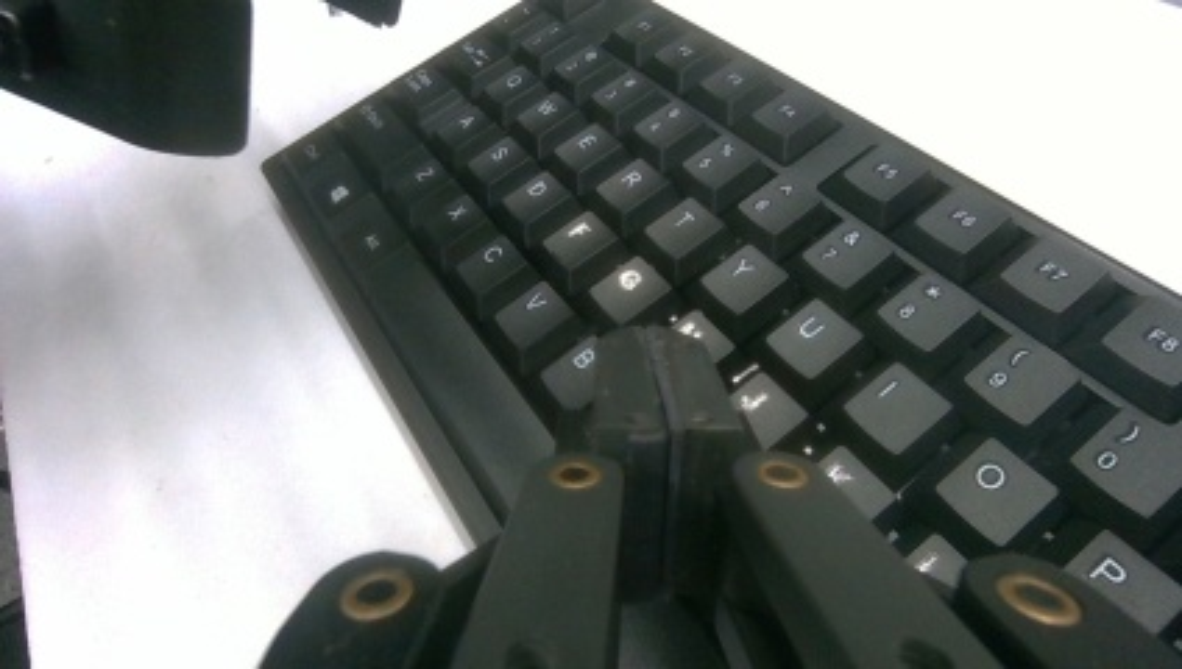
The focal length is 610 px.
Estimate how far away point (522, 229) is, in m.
0.146
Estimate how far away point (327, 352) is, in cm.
16.2
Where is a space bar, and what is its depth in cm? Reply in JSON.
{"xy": [497, 436], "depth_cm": 12.0}
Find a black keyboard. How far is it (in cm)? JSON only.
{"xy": [592, 179], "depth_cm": 15.1}
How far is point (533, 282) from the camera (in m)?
0.138
